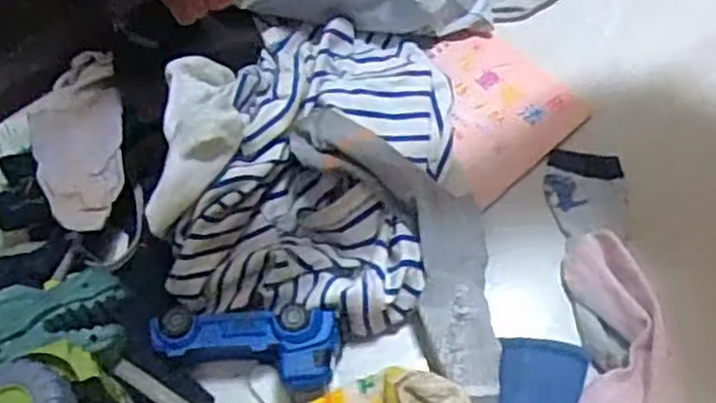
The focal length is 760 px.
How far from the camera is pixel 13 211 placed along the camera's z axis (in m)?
0.56

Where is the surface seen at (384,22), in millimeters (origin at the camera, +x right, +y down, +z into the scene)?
(22, -151, 639)

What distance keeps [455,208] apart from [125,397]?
0.879 ft

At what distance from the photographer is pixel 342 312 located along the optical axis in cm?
50.4

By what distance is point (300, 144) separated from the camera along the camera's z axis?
54.2 cm

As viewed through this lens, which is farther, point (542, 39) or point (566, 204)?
point (542, 39)

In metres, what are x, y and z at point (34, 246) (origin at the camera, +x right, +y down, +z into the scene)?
(-0.249, 0.035, 0.577)

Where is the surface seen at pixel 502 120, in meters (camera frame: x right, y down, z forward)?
(0.116, -0.065, 0.616)

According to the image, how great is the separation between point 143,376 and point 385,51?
0.33 m

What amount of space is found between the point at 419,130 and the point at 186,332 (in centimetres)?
23.6

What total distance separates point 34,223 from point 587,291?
0.41m

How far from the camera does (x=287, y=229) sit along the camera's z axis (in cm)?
56.2

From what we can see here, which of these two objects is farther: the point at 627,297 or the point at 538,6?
the point at 538,6

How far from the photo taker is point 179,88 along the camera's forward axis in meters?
0.56

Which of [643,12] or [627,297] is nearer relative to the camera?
[627,297]

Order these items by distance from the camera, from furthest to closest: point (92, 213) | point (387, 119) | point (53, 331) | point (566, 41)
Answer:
point (566, 41) > point (387, 119) > point (92, 213) > point (53, 331)

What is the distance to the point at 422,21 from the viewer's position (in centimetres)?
62.9

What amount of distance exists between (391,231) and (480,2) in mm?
235

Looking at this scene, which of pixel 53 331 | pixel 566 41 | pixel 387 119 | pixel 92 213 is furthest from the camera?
pixel 566 41

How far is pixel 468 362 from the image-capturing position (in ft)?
1.67

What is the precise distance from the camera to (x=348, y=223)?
1.763ft

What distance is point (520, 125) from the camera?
2.018 ft

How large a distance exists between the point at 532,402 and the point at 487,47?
0.963ft
